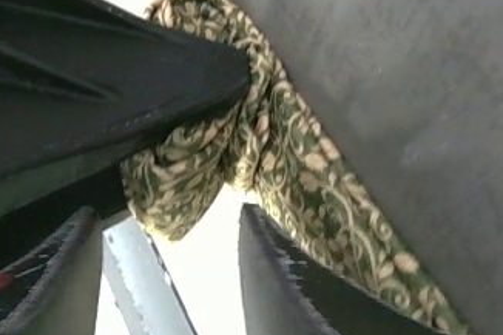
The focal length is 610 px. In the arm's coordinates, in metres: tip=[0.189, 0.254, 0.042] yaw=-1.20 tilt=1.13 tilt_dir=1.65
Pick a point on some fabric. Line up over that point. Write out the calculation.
Fabric: pixel (266, 148)
Where the gripper would land: (205, 205)
Offset right in the image: about 0.001 m
Offset up in the image: about 0.014 m
Image right, in the arm's axes = (cos(yaw), sin(yaw)) = (cos(-1.20), sin(-1.20)) = (0.362, -0.932)
Image up, in the arm's axes = (-sin(yaw), cos(yaw)) = (0.932, 0.362)
Move = offset right * image right + offset up * image up = 0.001 * (0.362, -0.932) + 0.014 * (0.932, 0.362) = (0.013, 0.004) m
Goal = tip + move = (0.189, 0.254) + (0.013, 0.004) = (0.202, 0.258) m
Length of the move = sqrt(0.013^2 + 0.004^2) = 0.014 m
Lined up before moving (within 0.02 m)? 0.014 < 0.02, so yes
